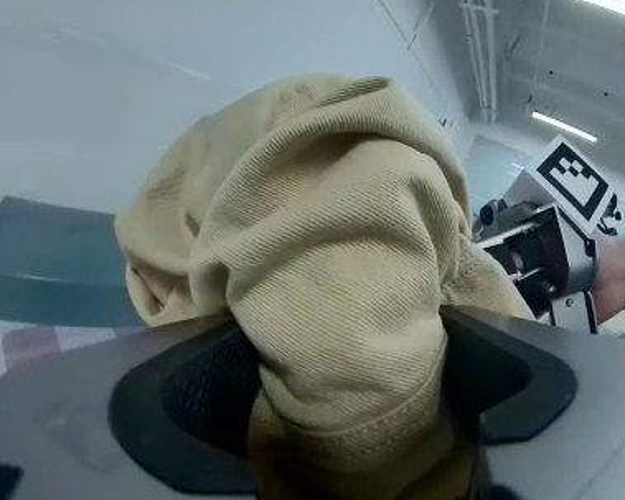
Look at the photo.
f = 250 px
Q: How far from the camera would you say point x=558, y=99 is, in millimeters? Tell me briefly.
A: Looking through the camera, point x=558, y=99 is about 2748 mm away.
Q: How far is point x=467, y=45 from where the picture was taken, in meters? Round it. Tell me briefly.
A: Point x=467, y=45 sits 2.40 m from the camera.
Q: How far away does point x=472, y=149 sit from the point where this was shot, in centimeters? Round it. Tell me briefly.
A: The depth of point x=472, y=149 is 434 cm.
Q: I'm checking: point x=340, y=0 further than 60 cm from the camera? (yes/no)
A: yes
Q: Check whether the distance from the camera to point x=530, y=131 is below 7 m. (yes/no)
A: yes
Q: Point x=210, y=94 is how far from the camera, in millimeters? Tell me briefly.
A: The camera is separated from point x=210, y=94 by 1038 mm.
